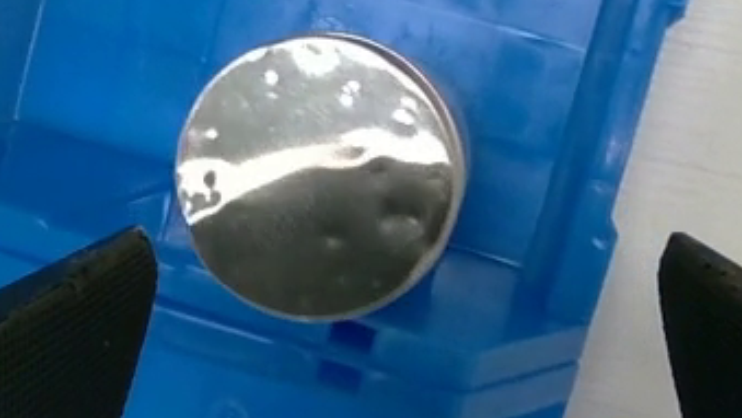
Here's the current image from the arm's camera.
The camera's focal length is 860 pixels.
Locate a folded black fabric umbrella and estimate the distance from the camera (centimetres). Not visible.
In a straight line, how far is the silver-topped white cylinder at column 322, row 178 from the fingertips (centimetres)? 3
